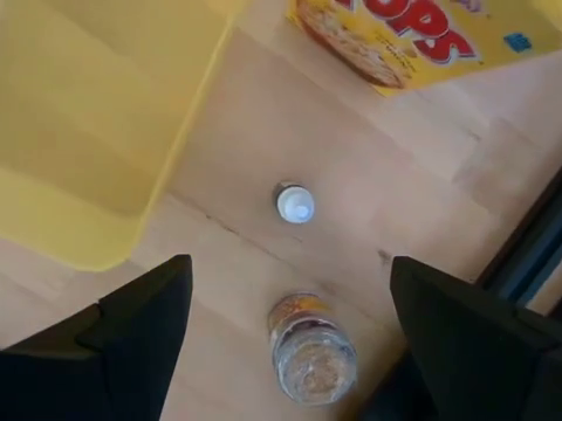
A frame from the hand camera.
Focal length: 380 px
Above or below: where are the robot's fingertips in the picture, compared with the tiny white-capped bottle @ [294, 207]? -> The robot's fingertips appear below the tiny white-capped bottle @ [294, 207] in the picture.
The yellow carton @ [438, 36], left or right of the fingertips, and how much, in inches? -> Just about 2in to the right.
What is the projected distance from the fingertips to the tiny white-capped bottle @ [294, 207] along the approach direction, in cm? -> Estimated 7cm.
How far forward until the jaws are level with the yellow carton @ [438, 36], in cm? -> Roughly 5cm.
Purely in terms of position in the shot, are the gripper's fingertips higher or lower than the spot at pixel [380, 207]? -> In the shot, the gripper's fingertips appear lower than the spot at pixel [380, 207].
